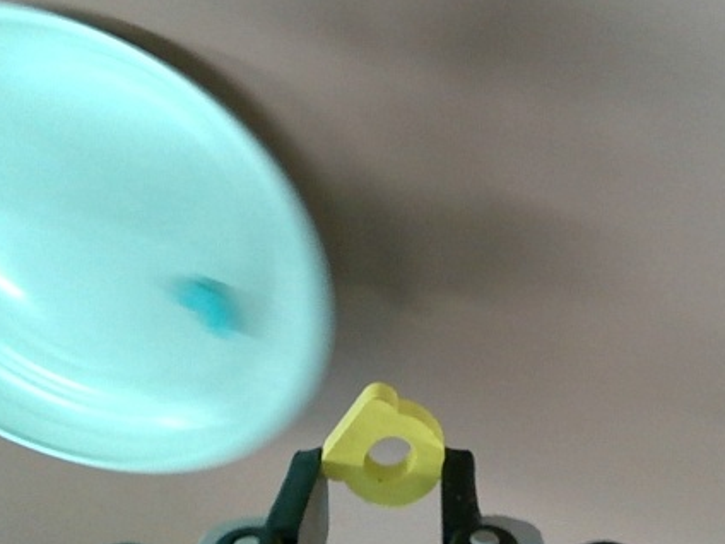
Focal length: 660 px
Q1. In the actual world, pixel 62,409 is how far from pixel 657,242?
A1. Roughly 267 millimeters.

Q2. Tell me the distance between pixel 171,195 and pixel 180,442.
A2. Roughly 114 millimeters.

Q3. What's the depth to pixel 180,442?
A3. Roughly 302 millimeters.

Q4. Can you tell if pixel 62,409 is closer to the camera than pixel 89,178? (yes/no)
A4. No.

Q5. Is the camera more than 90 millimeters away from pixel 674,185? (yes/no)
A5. Yes.

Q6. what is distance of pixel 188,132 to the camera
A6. Roughly 238 millimeters.

